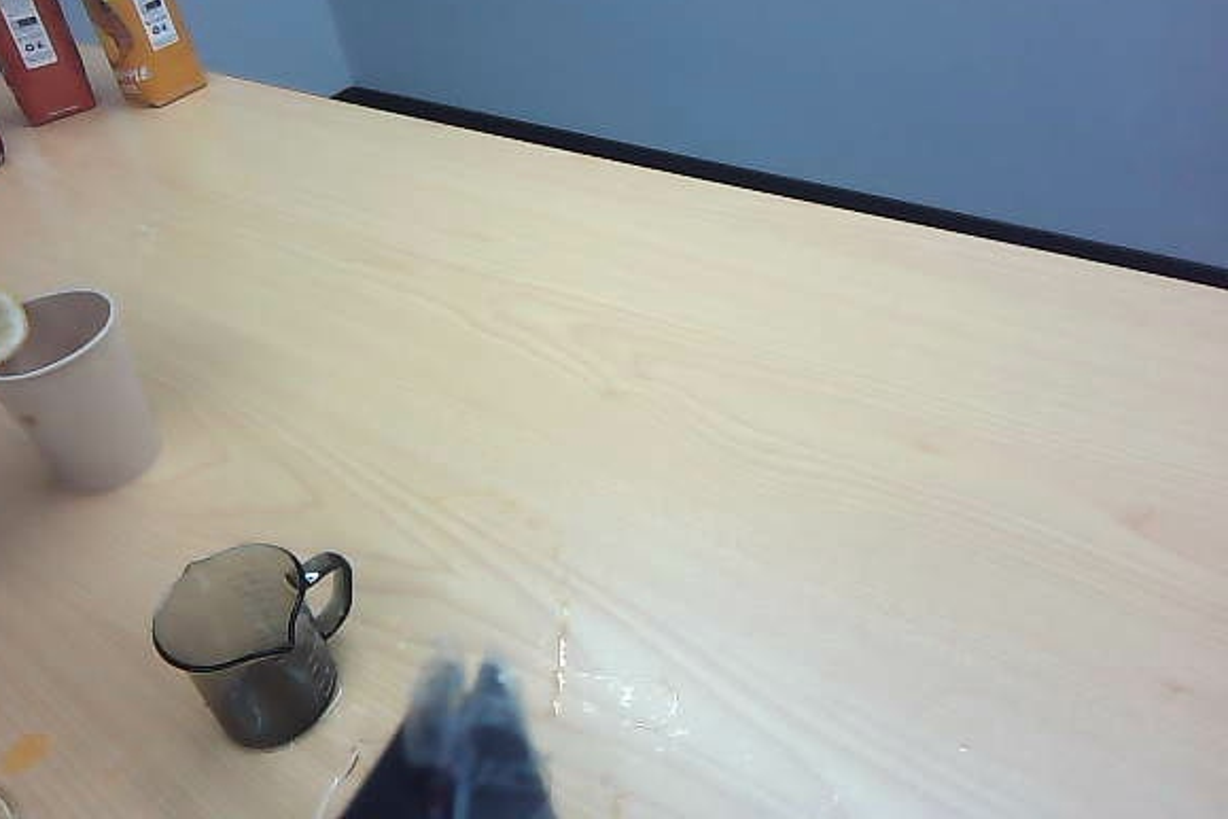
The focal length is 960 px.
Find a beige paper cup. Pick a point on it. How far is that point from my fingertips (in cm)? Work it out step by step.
Where the fingertips would meet: pixel (471, 682), depth ≈ 9.6 cm
Beige paper cup: pixel (71, 389), depth ≈ 47.9 cm
Forward = object depth − fingertip depth = 47.9 − 9.6 = 38.3 cm
Right of the fingertips ≈ -23.4 cm
Down from the fingertips ≈ 0.4 cm
Straight-line distance = √(forward² + right² + down²) = √(38.3² + (-23.4)² + 0.4²) = 44.9 cm
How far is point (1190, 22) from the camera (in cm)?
142.9
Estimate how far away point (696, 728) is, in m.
0.375
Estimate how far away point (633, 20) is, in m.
2.045
